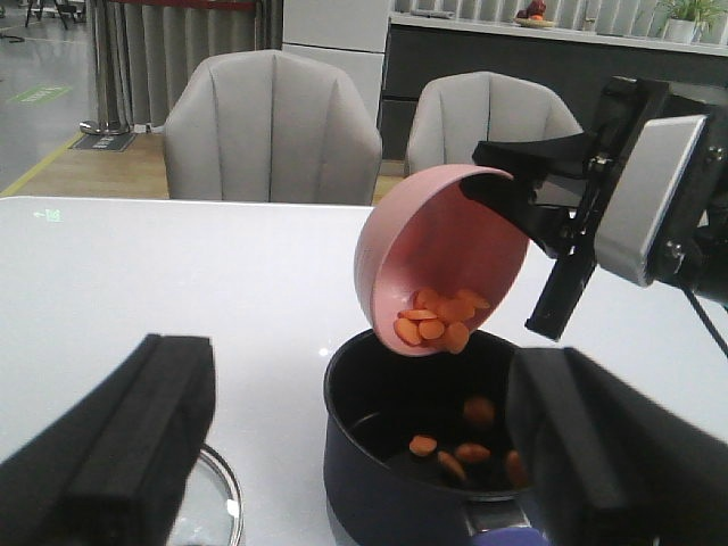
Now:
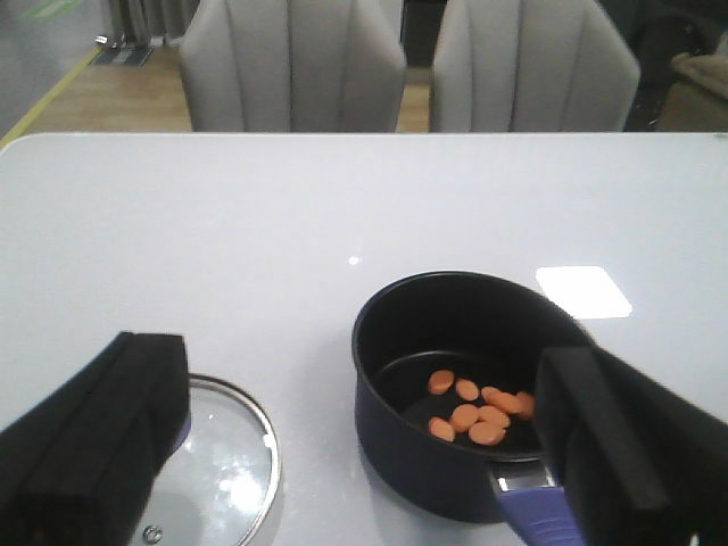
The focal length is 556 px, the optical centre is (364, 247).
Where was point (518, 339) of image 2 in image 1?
[493, 393]
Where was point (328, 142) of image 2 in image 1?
[304, 212]
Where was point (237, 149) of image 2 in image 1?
[214, 215]
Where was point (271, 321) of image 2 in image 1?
[240, 377]
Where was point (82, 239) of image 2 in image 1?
[48, 295]
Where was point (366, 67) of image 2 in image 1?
[344, 149]
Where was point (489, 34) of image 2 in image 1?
[460, 124]
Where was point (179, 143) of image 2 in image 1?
[156, 209]
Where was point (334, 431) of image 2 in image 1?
[302, 490]
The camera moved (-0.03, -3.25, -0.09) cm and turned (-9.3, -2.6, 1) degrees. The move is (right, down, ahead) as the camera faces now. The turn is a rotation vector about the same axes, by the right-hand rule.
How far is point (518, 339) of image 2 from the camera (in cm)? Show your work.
Same point in image 1: (493, 393)
Lens distortion: small
Corrected for the turn = (493, 393) rotated by (9.3, 2.6, -1) degrees = (518, 298)
Parallax in y = 298 - 339 = -41 px
Pixels from centre = 298 - 247 = 51 px
Depth = (focal length * move down - pixels from centre * move ahead) / parallax = (556 * (-3.25) - 51 * (-0.09)) / (-41) = (-1807 - (-4.59)) / (-41) = -1802.41 / (-41) = 44.0 cm
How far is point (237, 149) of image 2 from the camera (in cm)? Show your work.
Same point in image 1: (214, 215)
Lens distortion: small
Corrected for the turn = (214, 215) rotated by (9.3, 2.6, -1) degrees = (236, 126)
Parallax in y = 126 - 149 = -23 px
Pixels from centre = 126 - 247 = -121 px
Depth = (focal length * move down - pixels from centre * move ahead) / parallax = (556 * (-3.25) - (-121) * (-0.09)) / (-23) = (-1807 - 10.89) / (-23) = -1817.89 / (-23) = 79.0 cm
